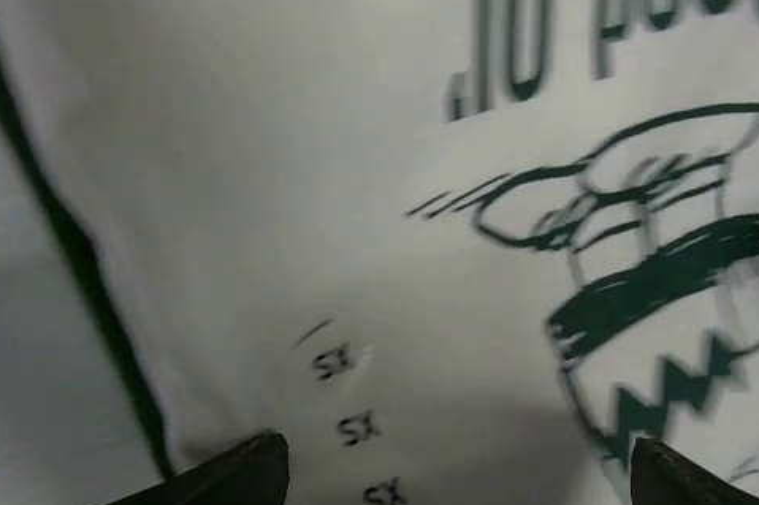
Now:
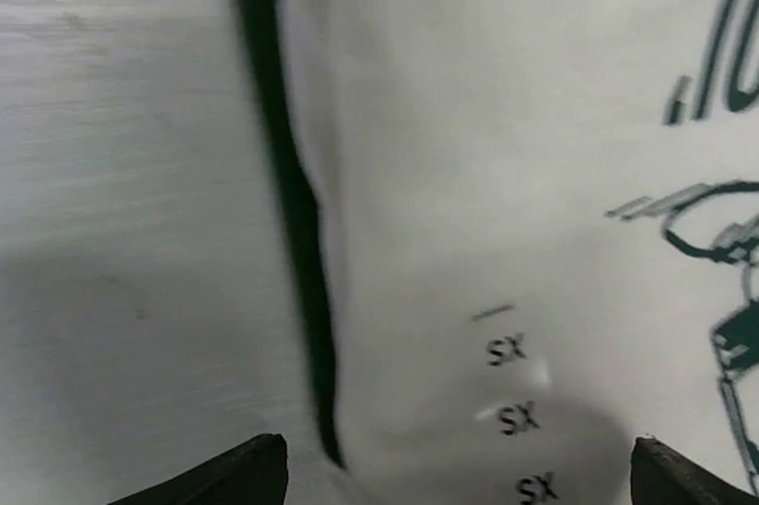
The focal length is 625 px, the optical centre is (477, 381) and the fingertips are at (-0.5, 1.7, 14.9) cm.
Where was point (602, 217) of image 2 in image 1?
[405, 218]
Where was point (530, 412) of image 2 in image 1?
[370, 420]
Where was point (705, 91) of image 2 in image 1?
[484, 84]
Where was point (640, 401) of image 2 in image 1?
[481, 397]
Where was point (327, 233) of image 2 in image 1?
[109, 268]
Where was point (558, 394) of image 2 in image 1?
[395, 399]
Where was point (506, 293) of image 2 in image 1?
[322, 306]
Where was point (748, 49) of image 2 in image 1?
[518, 40]
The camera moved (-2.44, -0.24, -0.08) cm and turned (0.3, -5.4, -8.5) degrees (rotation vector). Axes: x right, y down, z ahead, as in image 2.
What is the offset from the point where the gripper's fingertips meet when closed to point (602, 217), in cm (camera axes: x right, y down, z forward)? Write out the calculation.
Match in image 1: (405, 218)
Lens distortion: small
Corrected for the turn = (405, 218) rotated by (-0.3, 5.4, 8.5) degrees = (488, 218)
Disparity in x = 488 - 602 = -114 px
Pixels from centre = 488 - 477 = 11 px
Depth = (focal length × move right - pixels from centre × move ahead) / disparity = (625 × (-2.44) - 11 × (-0.08)) / (-114) = (-1525 - (-0.88)) / (-114) = -1524.12 / (-114) = 13.4 cm
Right of the camera = (x - centre x) × depth / focal length = (602 - 477) × 13.4 / 625 = 2.7 cm
Down from the camera = (y - centre y) × depth / focal length = (217 - 381) × 13.4 / 625 = -3.5 cm
Offset = (right, down, depth) - fingertips = (2.7, -3.5, 13.4) - (-0.5, 1.7, 14.9) = (3.2, -5.2, -1.5) cm
If I closed now, would that point be between the fingertips? no
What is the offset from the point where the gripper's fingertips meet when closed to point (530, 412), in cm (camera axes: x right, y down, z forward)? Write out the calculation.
Match in image 1: (370, 420)
Lens distortion: small
Corrected for the turn = (370, 420) rotated by (-0.3, 5.4, 8.5) degrees = (425, 411)
Disparity in x = 425 - 530 = -105 px
Pixels from centre = 425 - 477 = -52 px
Depth = (focal length × move right - pixels from centre × move ahead) / disparity = (625 × (-2.44) - (-52) × (-0.08)) / (-105) = (-1525 - 4.16) / (-105) = -1529.16 / (-105) = 14.6 cm
Right of the camera = (x - centre x) × depth / focal length = (530 - 477) × 14.6 / 625 = 1.2 cm
Down from the camera = (y - centre y) × depth / focal length = (412 - 381) × 14.6 / 625 = 0.7 cm
Offset = (right, down, depth) - fingertips = (1.2, 0.7, 14.6) - (-0.5, 1.7, 14.9) = (1.7, -1.0, -0.3) cm
If I closed now, would that point be between the fingertips? yes
